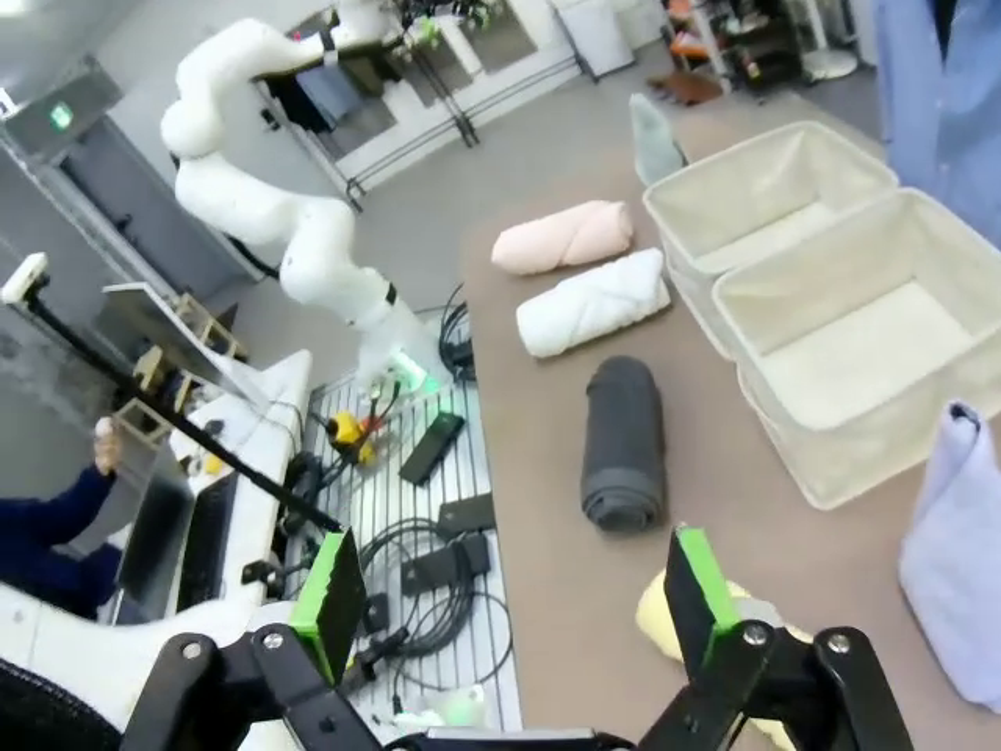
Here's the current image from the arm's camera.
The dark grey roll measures 8.6 cm across.
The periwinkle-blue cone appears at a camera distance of 30.1 cm.
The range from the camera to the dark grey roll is 56.2 cm.
